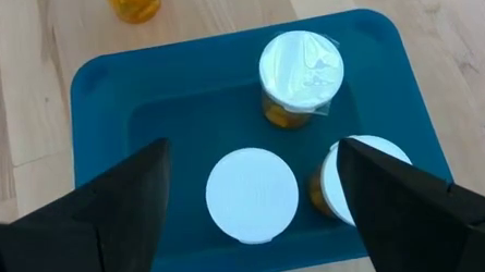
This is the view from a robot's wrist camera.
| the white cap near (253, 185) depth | 7 inches |
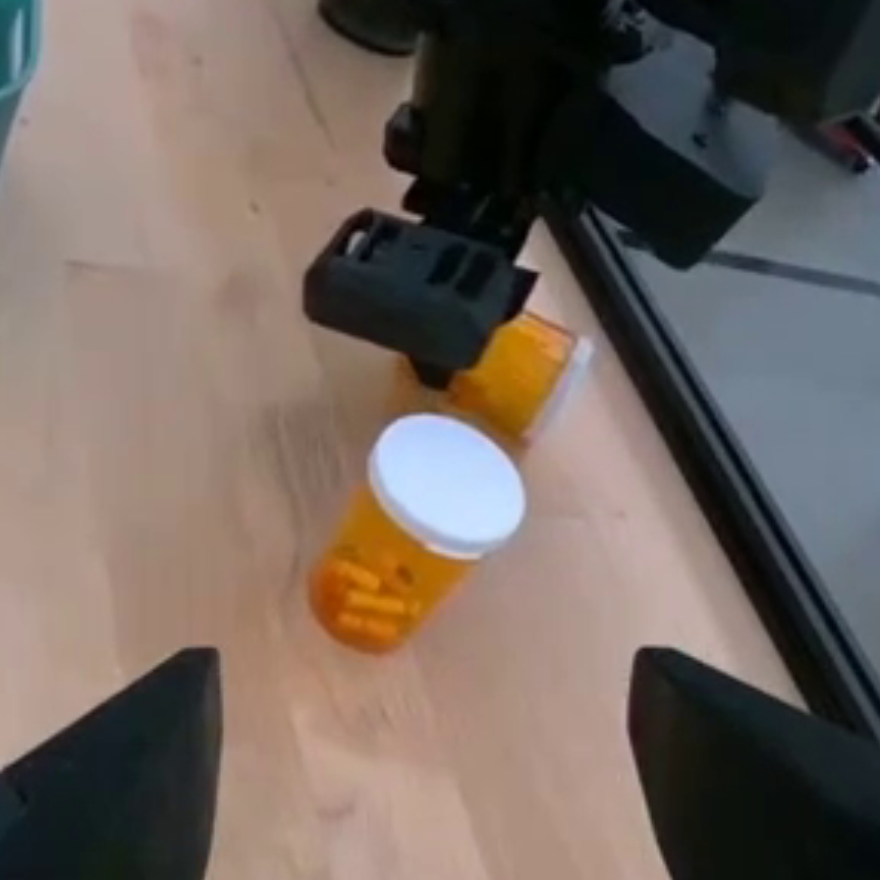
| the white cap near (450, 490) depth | 10 inches |
